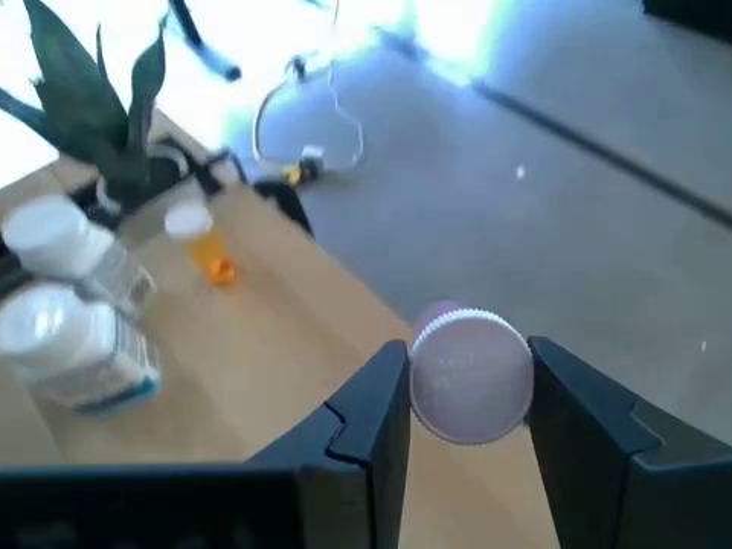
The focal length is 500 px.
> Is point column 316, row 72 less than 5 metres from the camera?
Yep.
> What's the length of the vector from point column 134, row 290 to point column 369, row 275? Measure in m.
Around 1.25 metres.
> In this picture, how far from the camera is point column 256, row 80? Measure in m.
Around 2.30 metres.
